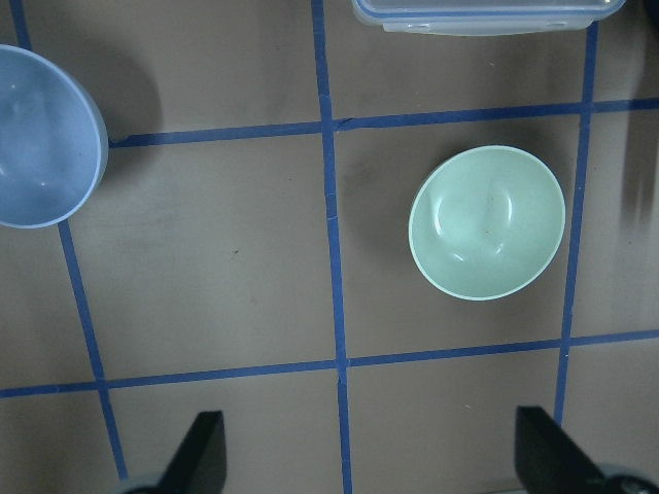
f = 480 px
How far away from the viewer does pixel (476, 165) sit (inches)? Approximately 16.8in
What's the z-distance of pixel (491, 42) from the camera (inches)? Approximately 16.2in
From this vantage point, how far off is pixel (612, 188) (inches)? Approximately 18.0in
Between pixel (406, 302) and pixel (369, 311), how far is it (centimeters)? Approximately 3.8cm
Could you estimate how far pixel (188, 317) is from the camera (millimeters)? Approximately 470mm
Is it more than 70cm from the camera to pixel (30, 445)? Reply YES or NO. NO
